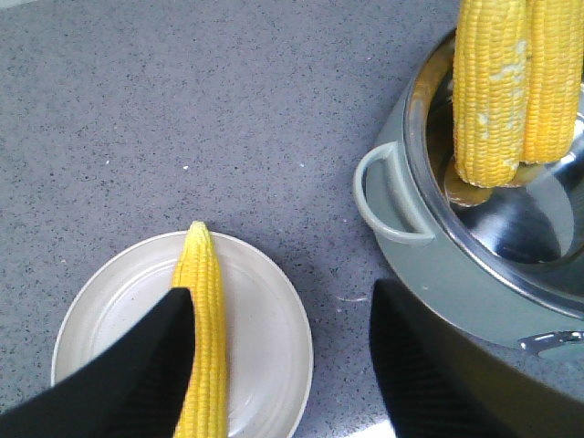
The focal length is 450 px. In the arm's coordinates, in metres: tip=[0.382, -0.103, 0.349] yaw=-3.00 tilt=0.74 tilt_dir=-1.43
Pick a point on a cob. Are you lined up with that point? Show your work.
Cob: pixel (203, 414)
Spot straight below the gripper: (273, 352)
Gap right in the image ≈ -0.047 m
Gap up in the image ≈ -0.042 m
Image right, in the arm's axes = (cos(yaw), sin(yaw)) = (cos(-3.00), sin(-3.00)) = (-0.990, -0.141)
Image up, in the arm's axes = (-sin(yaw), cos(yaw)) = (0.141, -0.990)
Move = gap right × image right + gap up × image up = -0.047 × (-0.990, -0.141) + (-0.042) × (0.141, -0.990) = (0.041, 0.048) m
Target = tip + move = (0.382, -0.103) + (0.041, 0.048) = (0.423, -0.055) m
Distance to move = √(0.041² + 0.048²) = 0.063 m
Lined up (within 0.02 m)? 0.063 ≥ 0.02, so no
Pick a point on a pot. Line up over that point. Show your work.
Pot: pixel (491, 257)
Spot straight below the gripper: (273, 352)
Gap right in the image ≈ 0.129 m
Gap up in the image ≈ 0.050 m
Image right, in the arm's axes = (cos(yaw), sin(yaw)) = (cos(-3.00), sin(-3.00)) = (-0.990, -0.141)
Image up, in the arm's axes = (-sin(yaw), cos(yaw)) = (0.141, -0.990)
Move = gap right × image right + gap up × image up = 0.129 × (-0.990, -0.141) + 0.050 × (0.141, -0.990) = (-0.121, -0.068) m
Target = tip + move = (0.382, -0.103) + (-0.121, -0.068) = (0.261, -0.171) m
Distance to move = √((-0.121)² + (-0.068)²) = 0.139 m
Lined up before moving (within 0.02 m)? 0.139 ≥ 0.02, so no
